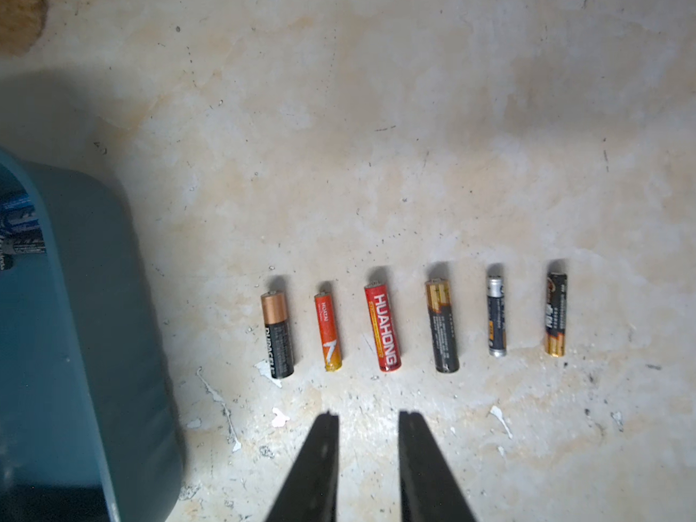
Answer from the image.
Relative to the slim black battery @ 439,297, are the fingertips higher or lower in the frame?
Lower.
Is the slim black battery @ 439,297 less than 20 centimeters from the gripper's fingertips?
Yes.
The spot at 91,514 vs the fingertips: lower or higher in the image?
Lower.
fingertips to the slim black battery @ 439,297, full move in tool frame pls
4.4 centimeters to the right, 3.4 centimeters down and 10.5 centimeters forward.
